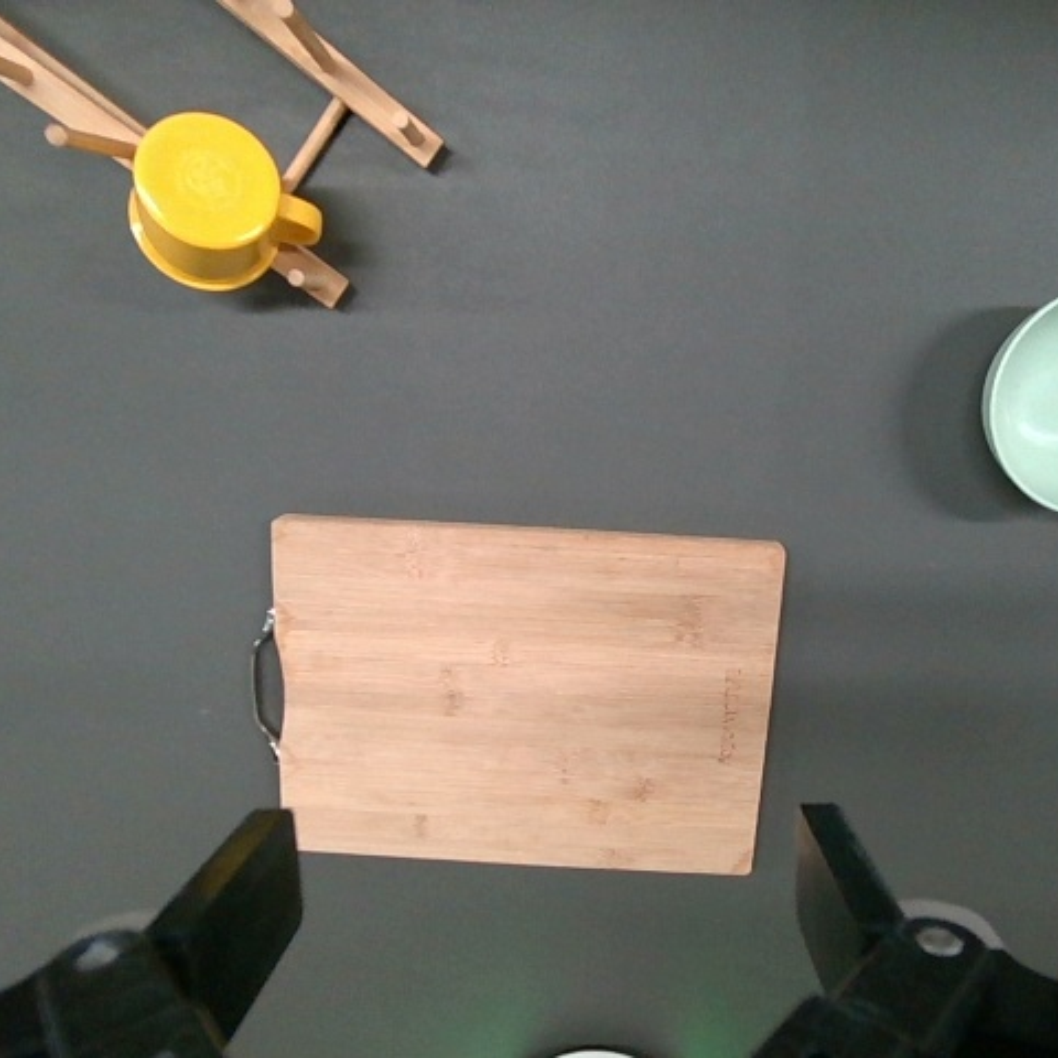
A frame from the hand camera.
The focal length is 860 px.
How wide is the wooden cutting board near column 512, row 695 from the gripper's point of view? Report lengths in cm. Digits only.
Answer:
32.3
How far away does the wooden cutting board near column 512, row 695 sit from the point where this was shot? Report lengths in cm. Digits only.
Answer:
57.1
